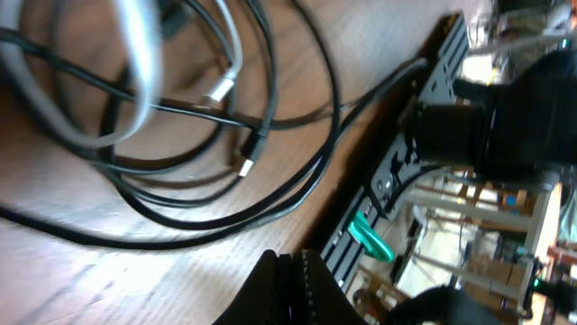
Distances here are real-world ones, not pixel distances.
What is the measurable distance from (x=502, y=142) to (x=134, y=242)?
270 millimetres

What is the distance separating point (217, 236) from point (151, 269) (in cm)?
4.4

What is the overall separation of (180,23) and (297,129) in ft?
0.36

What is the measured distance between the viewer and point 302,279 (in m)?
0.07

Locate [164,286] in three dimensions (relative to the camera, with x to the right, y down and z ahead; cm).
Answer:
(-7.6, 7.4, 17.5)

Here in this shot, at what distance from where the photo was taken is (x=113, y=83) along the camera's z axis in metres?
0.14

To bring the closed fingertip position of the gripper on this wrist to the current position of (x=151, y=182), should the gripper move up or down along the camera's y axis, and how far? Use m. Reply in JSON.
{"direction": "up", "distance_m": 0.023}

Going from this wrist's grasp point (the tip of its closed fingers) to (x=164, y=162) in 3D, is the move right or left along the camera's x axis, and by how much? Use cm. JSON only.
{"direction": "left", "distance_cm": 7.1}

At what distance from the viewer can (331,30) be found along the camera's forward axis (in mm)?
246

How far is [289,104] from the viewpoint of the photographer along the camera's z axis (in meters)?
0.23

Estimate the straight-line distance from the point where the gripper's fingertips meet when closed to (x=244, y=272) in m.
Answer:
0.13

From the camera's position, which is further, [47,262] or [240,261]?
[240,261]

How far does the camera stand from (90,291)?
5.83 inches

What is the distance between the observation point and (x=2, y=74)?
117 millimetres

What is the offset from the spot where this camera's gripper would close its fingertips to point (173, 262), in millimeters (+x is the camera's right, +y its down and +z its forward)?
(-70, 26, 81)

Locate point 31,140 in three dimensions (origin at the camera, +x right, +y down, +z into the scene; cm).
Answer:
(-11.2, -1.0, 12.5)

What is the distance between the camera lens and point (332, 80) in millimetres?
254

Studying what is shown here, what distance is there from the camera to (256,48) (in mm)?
198

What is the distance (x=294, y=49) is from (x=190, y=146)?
10.8cm

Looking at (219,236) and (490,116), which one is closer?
(219,236)

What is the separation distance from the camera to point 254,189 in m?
0.21

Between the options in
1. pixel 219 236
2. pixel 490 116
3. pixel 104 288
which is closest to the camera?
pixel 104 288

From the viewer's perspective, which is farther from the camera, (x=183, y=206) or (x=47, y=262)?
(x=183, y=206)

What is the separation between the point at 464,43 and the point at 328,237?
1.140 feet

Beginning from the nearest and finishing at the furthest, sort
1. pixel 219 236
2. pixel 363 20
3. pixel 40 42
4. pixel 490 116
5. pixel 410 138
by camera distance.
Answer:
pixel 40 42, pixel 219 236, pixel 490 116, pixel 363 20, pixel 410 138

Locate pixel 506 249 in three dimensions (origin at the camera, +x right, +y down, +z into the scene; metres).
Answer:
(1.533, 0.614, 2.059)

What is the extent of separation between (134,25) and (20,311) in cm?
14.3
